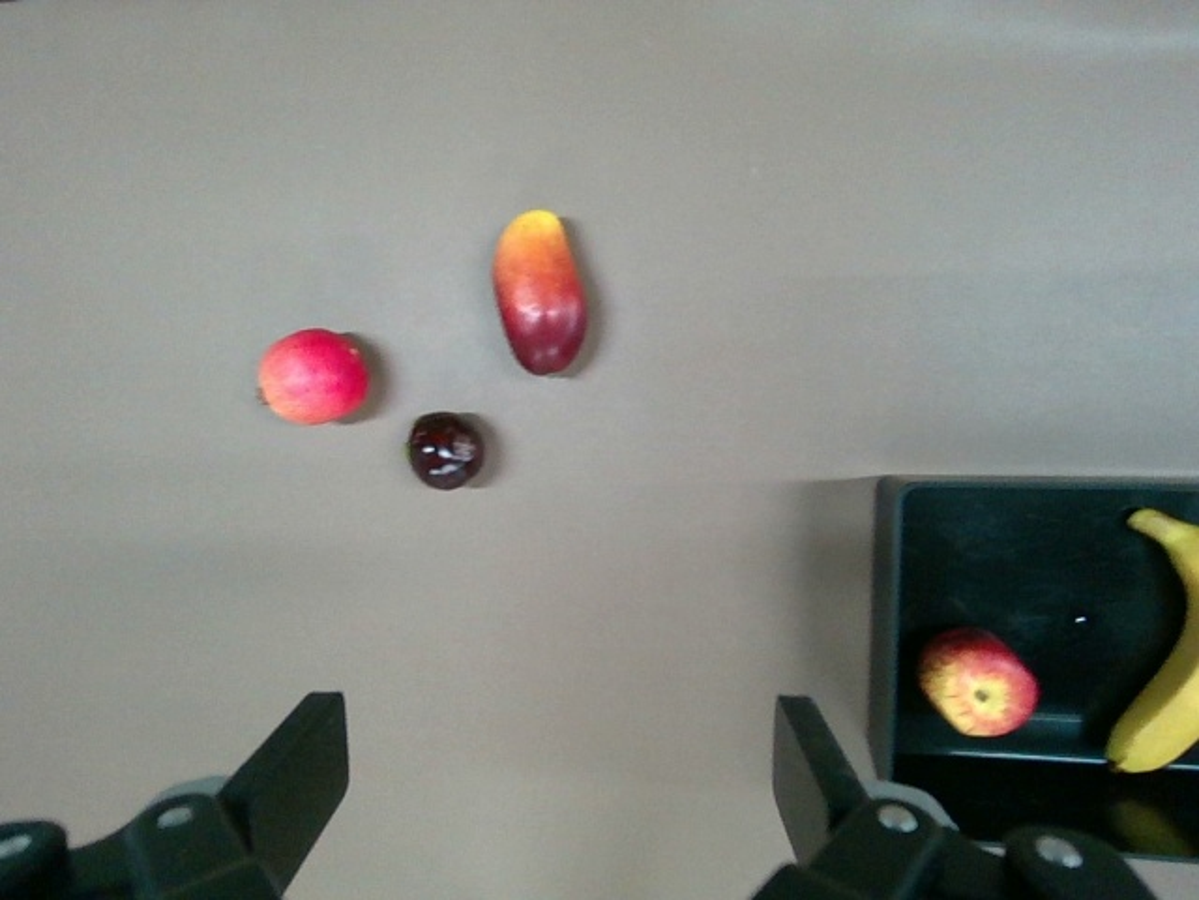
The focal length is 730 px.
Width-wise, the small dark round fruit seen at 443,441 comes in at 6.1 centimetres.
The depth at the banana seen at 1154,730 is 51.4 centimetres.
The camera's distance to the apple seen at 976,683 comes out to 49.2 centimetres.
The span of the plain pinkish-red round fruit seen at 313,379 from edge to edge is 8.0 centimetres.
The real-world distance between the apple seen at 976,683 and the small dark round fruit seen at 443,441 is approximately 41.8 centimetres.
